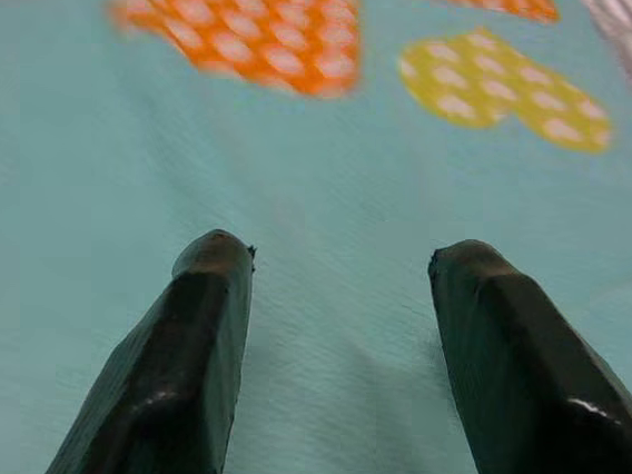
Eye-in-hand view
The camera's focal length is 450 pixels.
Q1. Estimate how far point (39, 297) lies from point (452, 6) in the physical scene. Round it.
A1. 0.31 m

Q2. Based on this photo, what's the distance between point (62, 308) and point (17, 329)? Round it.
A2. 0.01 m

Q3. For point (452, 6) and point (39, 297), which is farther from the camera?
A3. point (452, 6)

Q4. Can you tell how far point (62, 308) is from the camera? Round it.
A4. 0.12 m

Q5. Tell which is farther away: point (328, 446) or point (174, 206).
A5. point (174, 206)

